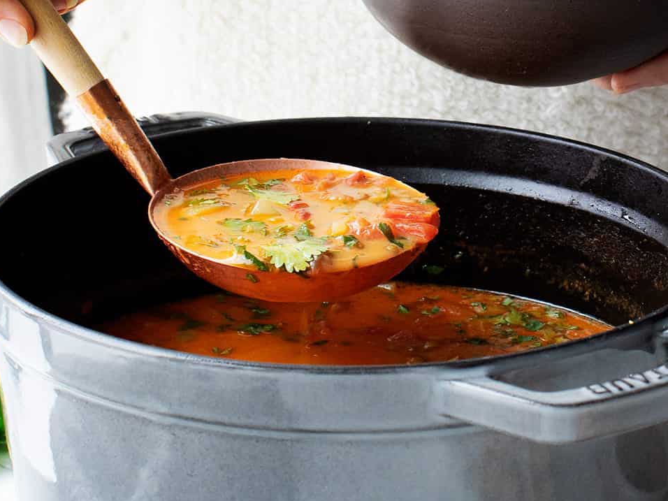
If I drew a straight line from the spot at pixel 110,377 to the pot handle seen at 147,122, how long would it be? In inches, please. -> Estimated: 9.0 inches.
Out of the spot at pixel 404,388 and the spot at pixel 177,314, which is closer in? -> The spot at pixel 404,388, I think.
What is the direct line distance between the spot at pixel 404,388 and the spot at pixel 328,284? In inches, please. -> It comes to 5.2 inches.
Please identify which of the spot at pixel 110,377 and the spot at pixel 328,284 is nearest the camera. -> The spot at pixel 110,377 is in front.
